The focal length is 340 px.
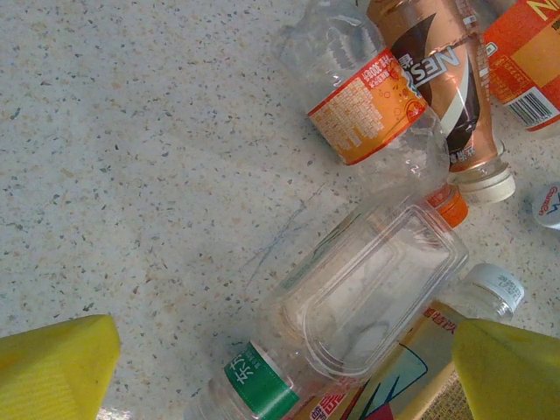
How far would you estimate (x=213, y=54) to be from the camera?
0.223 metres

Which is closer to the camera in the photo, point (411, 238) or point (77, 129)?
point (411, 238)

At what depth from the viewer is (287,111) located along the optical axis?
0.228m

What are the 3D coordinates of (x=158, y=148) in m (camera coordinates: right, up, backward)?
(-0.074, 0.038, -0.208)

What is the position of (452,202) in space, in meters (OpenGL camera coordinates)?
(0.106, 0.004, -0.207)

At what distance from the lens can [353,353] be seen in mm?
158

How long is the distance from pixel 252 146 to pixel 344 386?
0.146 meters

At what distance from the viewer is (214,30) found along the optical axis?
0.226m

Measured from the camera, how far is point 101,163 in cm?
20.0

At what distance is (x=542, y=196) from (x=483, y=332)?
0.687ft

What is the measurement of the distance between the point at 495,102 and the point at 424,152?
122 mm

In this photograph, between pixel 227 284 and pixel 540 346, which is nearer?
pixel 540 346

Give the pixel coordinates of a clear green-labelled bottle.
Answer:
(350, 297)

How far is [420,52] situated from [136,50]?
17.4 centimetres

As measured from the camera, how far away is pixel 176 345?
0.638 ft

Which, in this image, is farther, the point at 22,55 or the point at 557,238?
the point at 557,238

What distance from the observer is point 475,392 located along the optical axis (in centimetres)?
8.4

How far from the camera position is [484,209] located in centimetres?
24.8
